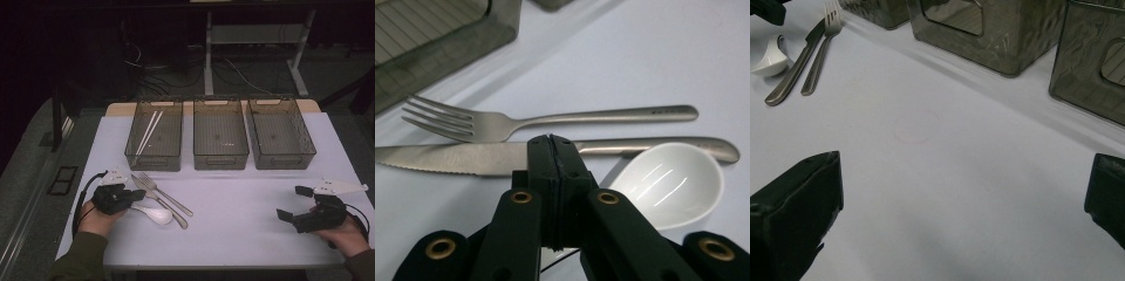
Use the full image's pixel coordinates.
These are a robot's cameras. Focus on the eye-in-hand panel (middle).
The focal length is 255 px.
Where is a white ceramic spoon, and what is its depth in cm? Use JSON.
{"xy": [670, 180], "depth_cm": 14.7}
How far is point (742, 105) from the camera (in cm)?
19.3
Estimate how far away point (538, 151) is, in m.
0.090
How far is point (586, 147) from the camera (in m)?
0.155
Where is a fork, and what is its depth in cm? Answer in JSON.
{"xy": [512, 123], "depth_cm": 16.3}
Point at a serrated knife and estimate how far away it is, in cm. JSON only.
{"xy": [448, 158], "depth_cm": 14.3}
